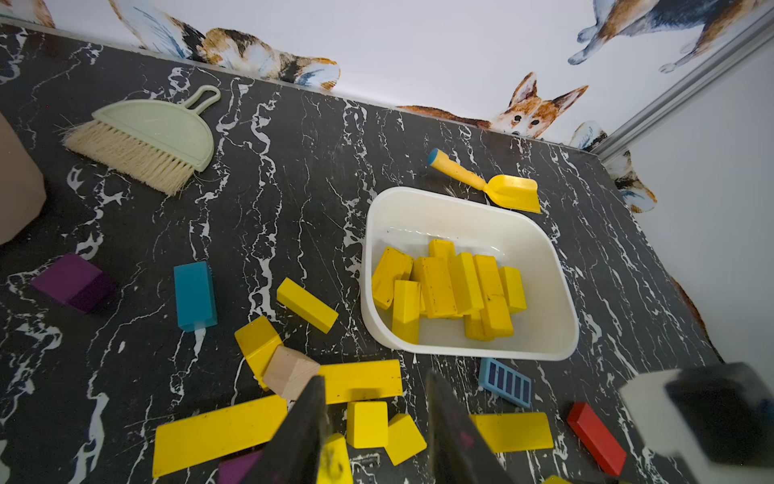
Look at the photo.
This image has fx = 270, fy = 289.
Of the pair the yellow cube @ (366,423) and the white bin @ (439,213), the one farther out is the white bin.
